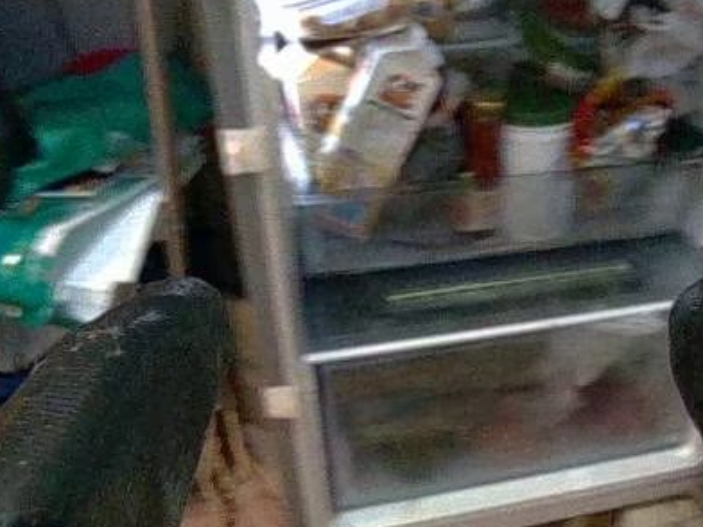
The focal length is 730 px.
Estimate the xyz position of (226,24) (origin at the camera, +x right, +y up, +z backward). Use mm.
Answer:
(-88, 170, -532)

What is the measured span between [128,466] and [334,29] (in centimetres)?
68.7

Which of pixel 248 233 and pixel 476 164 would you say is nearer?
pixel 248 233

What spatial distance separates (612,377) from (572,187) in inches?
8.83

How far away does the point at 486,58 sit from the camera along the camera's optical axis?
77.0cm

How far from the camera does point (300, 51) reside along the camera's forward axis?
728mm

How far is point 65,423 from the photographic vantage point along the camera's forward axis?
0.066 m

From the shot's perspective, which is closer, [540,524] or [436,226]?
[436,226]

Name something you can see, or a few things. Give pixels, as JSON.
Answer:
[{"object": "clear crisper drawer", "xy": [497, 398]}]

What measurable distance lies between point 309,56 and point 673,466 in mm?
661

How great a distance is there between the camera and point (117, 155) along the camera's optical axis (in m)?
0.843

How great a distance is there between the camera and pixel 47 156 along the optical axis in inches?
31.77

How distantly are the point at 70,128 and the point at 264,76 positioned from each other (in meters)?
0.339

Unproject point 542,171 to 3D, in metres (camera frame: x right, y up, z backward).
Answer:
(0.208, 0.101, -0.790)

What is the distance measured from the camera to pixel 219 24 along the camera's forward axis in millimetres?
531

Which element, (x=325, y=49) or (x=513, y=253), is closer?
(x=325, y=49)

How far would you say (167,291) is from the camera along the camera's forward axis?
3.65 inches

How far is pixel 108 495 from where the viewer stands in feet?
0.217
